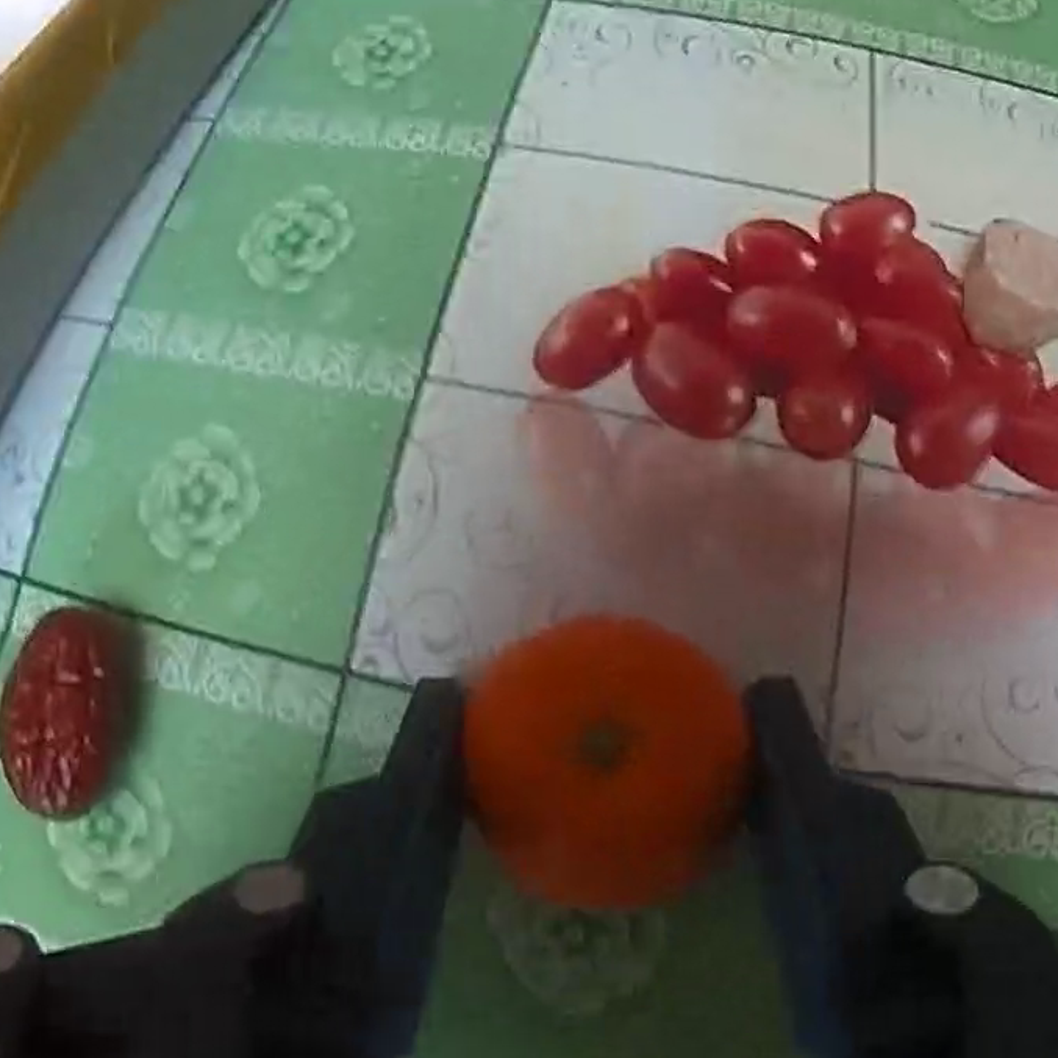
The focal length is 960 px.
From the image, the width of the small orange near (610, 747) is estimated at 3.1 cm.
